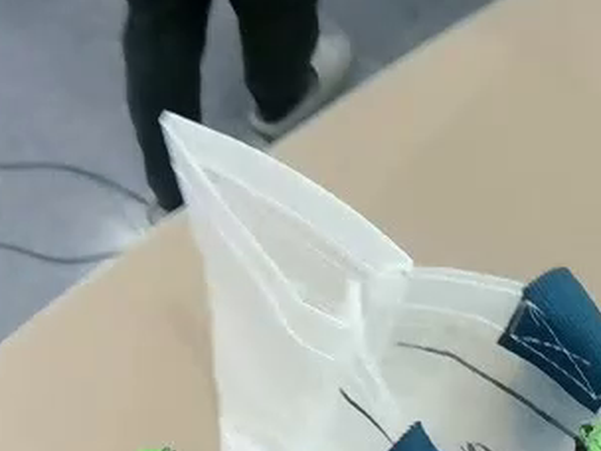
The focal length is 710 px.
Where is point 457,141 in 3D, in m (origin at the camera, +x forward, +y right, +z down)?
(0.497, 0.110, -0.061)

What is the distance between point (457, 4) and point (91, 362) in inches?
62.86

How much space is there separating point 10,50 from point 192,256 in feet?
4.760

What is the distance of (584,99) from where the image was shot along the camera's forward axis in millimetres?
514

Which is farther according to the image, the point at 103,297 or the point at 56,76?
the point at 56,76

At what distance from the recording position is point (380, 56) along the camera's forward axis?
5.532 ft

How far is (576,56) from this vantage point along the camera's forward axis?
53.1cm

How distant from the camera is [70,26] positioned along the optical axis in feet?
5.564

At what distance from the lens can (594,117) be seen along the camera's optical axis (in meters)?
0.508

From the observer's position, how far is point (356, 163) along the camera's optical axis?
489 mm

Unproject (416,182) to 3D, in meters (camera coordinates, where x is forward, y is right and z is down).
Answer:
(0.483, 0.078, -0.030)

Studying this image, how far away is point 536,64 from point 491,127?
7.5 cm

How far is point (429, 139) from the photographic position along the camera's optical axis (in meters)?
0.497

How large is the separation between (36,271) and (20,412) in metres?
1.080

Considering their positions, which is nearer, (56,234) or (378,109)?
(378,109)

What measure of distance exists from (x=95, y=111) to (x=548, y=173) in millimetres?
1297

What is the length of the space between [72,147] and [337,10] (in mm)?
724

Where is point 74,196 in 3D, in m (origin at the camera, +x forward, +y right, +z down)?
(1.502, -0.493, -0.067)

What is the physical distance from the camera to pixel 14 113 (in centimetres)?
159.0

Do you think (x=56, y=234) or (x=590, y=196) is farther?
(x=56, y=234)

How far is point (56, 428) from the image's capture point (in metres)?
0.421
